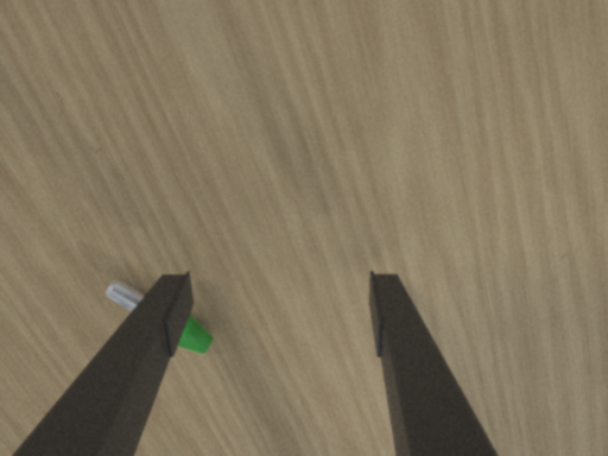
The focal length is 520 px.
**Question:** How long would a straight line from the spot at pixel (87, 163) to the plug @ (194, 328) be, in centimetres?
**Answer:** 5.1cm

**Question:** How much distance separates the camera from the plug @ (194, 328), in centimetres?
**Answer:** 14.0cm

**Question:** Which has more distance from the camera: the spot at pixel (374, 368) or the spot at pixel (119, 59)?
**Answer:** The spot at pixel (374, 368)

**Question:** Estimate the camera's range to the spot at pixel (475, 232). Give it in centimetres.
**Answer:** 13.5cm

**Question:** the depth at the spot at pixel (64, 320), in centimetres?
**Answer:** 14.6cm

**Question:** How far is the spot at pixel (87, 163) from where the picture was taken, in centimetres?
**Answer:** 12.5cm

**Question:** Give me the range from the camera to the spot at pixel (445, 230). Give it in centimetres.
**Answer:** 13.5cm

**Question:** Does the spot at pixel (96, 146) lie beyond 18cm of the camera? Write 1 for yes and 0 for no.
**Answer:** 0

